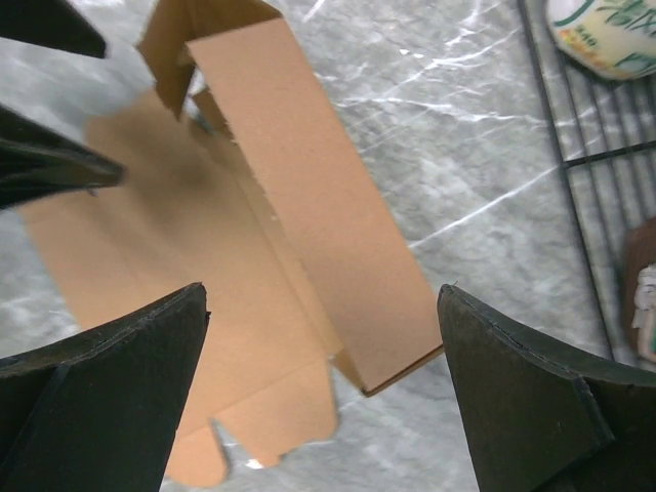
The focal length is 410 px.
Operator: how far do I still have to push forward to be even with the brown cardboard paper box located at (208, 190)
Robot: Something like 12.4 centimeters.
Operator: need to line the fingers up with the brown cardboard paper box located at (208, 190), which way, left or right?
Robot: Left, that's it.
